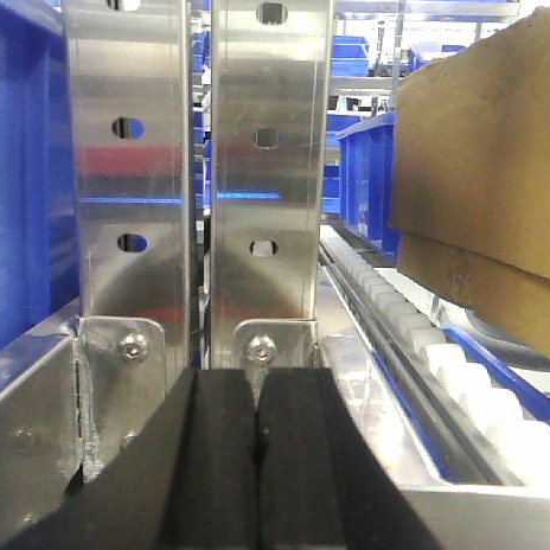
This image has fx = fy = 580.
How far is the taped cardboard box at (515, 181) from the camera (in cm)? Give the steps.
Real size ≈ 19.7 cm
Endpoints: (515, 24), (515, 337)
Size in pixels = 337 - 24 = 313 px
Distance from the camera = focal length * real size / size in pixels = 580 * 19.7 / 313 = 36.5 cm
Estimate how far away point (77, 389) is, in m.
0.260
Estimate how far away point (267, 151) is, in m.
0.241
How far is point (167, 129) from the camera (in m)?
0.230
